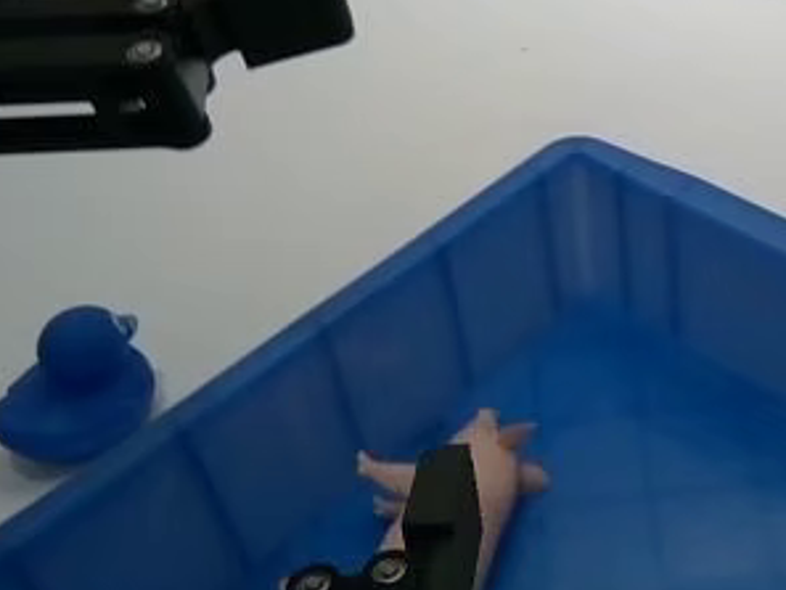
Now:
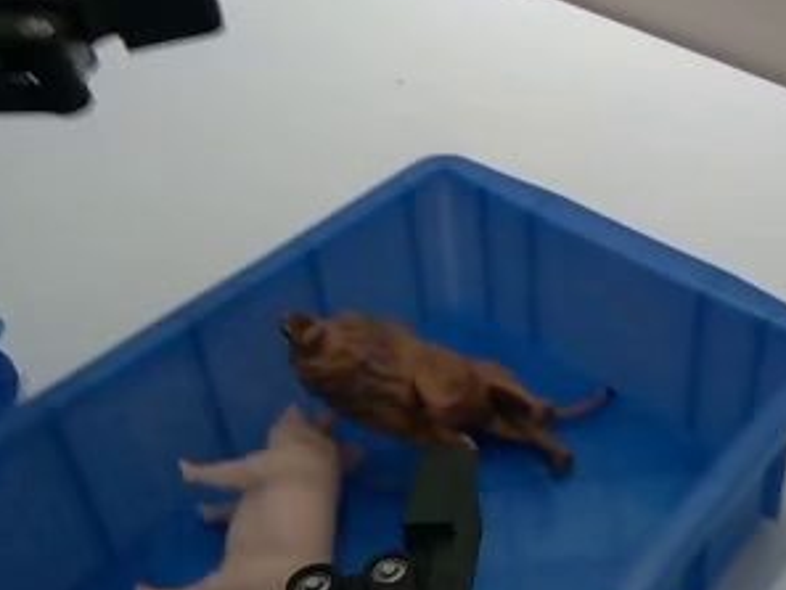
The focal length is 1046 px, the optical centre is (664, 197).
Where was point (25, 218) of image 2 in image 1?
[159, 205]
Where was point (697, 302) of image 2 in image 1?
out of view
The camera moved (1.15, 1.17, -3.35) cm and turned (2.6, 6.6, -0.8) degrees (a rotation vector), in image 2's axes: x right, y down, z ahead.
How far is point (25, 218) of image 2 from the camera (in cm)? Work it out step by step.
Same point in image 1: (159, 205)
Lens distortion: too large to triangulate
Depth by eye ≈ 46.5 cm
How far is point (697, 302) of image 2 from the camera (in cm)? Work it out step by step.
Same point in image 1: out of view, so can't triangulate
Depth by eye ≈ 35.4 cm
